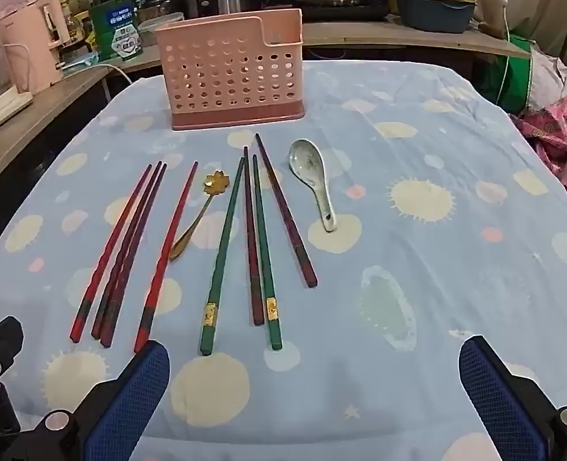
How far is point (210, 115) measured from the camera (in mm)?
464

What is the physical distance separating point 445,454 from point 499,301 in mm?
128

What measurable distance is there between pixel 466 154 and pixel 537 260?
169 mm

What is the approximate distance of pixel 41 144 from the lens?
68.4cm

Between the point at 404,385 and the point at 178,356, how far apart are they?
152 mm

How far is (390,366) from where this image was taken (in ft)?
0.697

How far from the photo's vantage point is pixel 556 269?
0.246 m

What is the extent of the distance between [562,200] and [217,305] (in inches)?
14.77

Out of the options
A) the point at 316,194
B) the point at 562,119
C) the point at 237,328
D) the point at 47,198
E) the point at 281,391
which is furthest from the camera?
the point at 562,119

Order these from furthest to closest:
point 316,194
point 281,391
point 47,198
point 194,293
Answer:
point 47,198 → point 316,194 → point 194,293 → point 281,391

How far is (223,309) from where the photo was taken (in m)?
0.258

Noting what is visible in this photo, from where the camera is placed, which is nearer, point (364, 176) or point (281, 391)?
point (281, 391)

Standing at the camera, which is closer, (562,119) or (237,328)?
(237,328)

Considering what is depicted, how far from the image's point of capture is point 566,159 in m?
0.732

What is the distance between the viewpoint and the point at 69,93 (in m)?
0.616

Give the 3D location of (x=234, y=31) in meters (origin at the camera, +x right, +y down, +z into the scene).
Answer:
(-0.064, -0.240, 0.386)

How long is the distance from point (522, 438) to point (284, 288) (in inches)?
8.48

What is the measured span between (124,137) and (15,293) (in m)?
0.278

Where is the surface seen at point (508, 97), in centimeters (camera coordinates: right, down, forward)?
(64.9, -40.3, 85.8)

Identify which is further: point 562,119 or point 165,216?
point 562,119

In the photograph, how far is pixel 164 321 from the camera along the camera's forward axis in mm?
255

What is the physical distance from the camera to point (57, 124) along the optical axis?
28.01 inches

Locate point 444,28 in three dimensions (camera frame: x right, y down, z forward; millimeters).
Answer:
(416, -546, 782)
